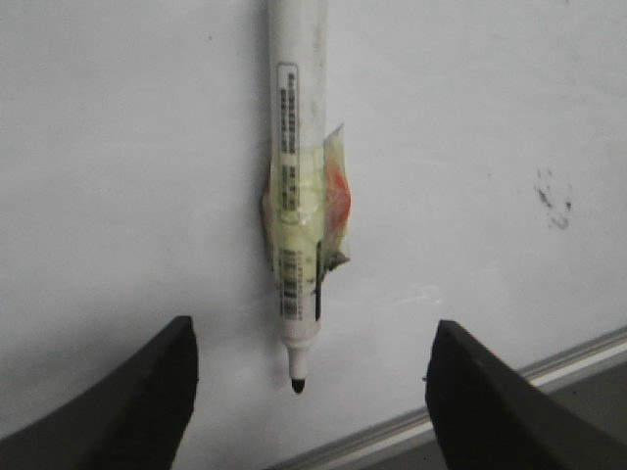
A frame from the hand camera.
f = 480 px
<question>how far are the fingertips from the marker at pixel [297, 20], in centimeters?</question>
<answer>The gap is 8.3 cm.</answer>
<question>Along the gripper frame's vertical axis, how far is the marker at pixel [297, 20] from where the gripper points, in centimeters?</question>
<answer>You'd move 7.5 cm up.</answer>
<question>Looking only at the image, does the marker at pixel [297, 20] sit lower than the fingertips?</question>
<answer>No.</answer>
